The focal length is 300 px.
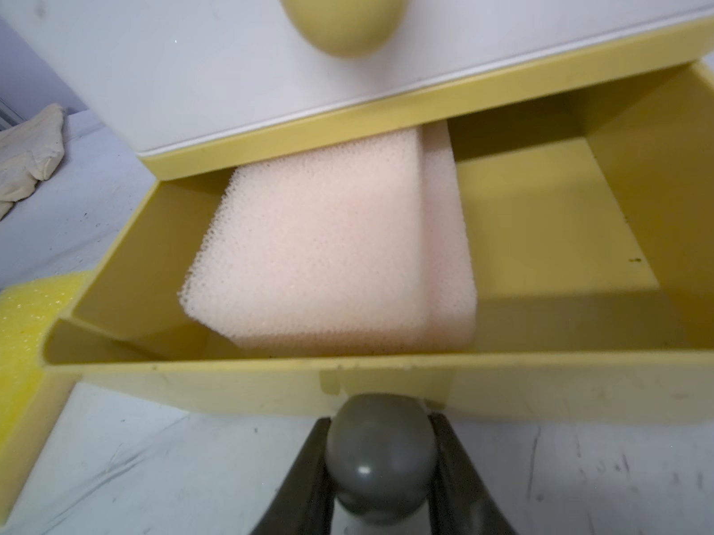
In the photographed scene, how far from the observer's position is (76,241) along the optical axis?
25.3cm

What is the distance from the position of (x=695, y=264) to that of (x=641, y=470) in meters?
0.061

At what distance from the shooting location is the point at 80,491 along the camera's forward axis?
137mm

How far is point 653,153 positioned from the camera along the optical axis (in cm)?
9.8

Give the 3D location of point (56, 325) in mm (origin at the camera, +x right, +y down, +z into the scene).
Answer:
(-90, 16, 97)

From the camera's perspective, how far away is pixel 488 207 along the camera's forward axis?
5.66 inches

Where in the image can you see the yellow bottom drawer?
(558,384)

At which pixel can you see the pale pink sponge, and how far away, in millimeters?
[325, 240], 87 millimeters

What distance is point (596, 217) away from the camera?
12.4 centimetres

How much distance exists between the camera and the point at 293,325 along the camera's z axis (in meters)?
0.084

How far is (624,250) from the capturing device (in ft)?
0.374

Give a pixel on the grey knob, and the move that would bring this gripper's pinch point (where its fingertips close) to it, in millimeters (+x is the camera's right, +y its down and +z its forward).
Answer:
(379, 459), offset (-3, -9, -29)

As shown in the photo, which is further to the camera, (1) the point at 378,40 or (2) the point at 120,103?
(2) the point at 120,103

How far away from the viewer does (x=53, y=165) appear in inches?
13.40

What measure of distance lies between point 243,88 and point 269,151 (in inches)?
0.79

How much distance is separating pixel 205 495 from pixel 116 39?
142mm

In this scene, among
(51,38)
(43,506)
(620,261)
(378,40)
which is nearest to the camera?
(378,40)

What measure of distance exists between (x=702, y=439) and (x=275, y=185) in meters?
0.152

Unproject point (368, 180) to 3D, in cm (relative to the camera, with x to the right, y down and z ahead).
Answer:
(0.4, -2.5, 9.3)

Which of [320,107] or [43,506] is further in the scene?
[43,506]
